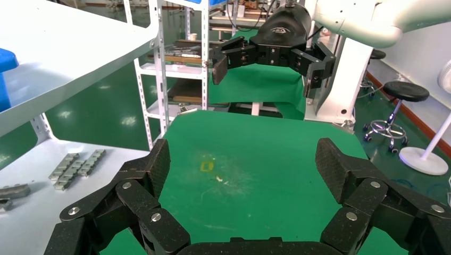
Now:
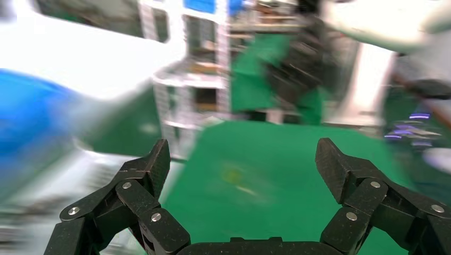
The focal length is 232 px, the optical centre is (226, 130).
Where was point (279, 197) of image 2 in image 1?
[258, 189]
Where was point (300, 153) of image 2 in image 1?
[280, 146]
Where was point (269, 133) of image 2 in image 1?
[250, 124]
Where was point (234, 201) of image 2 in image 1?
[211, 192]
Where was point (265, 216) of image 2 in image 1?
[243, 208]
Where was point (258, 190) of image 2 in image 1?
[236, 182]
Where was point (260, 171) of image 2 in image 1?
[239, 162]
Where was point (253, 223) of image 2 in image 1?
[230, 215]
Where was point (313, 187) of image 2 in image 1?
[292, 179]
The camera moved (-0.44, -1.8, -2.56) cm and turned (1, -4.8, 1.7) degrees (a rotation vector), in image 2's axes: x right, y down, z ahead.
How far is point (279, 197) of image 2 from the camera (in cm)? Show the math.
In image 1: (258, 189)
Lens distortion: small
Without the rotation = (258, 189) rotated by (-1, 4.8, -1.7) degrees = (280, 193)
Parallax in y = 193 - 197 = -4 px, too small to triangulate
Estimated depth ≈ 56.4 cm
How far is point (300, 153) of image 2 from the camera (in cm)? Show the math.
In image 1: (280, 146)
Lens distortion: small
Without the rotation = (280, 146) rotated by (-1, 4.8, -1.7) degrees = (302, 149)
Parallax in y = 149 - 153 = -4 px, too small to triangulate
Estimated depth ≈ 70.3 cm
